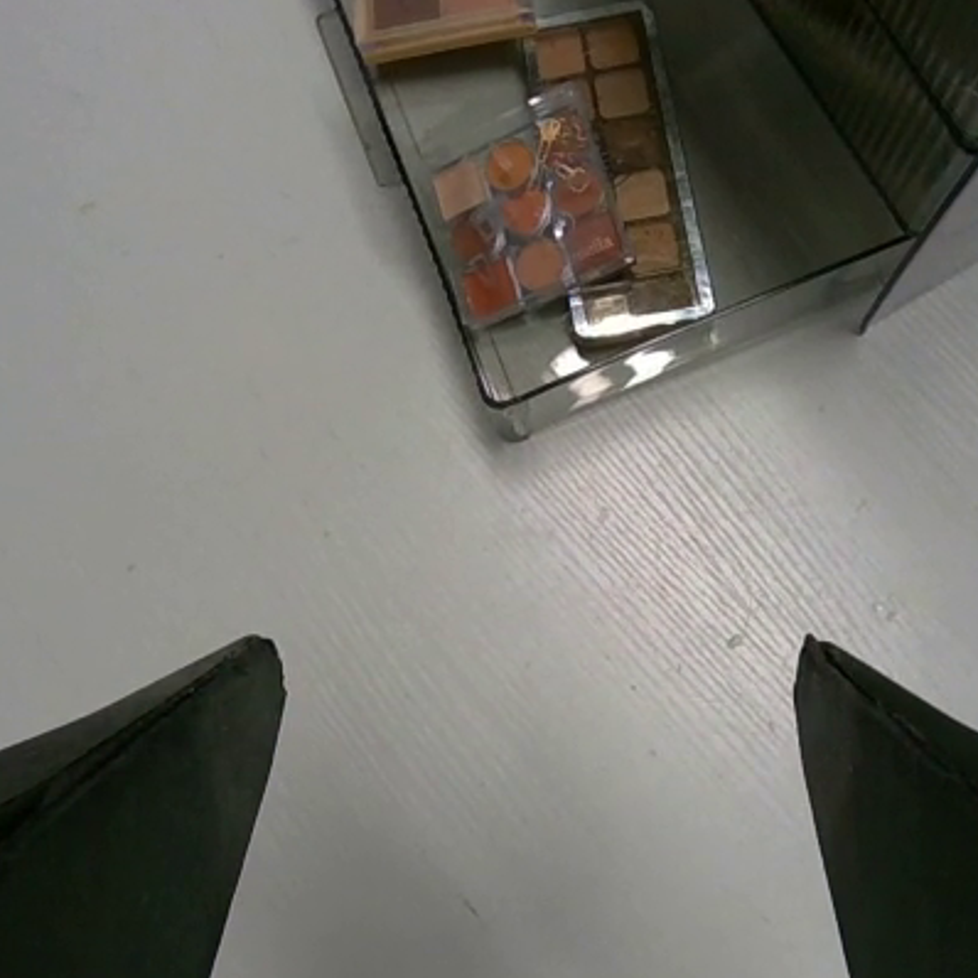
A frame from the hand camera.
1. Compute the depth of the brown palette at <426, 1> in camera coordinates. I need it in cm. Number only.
35.8
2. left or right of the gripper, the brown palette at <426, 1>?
left
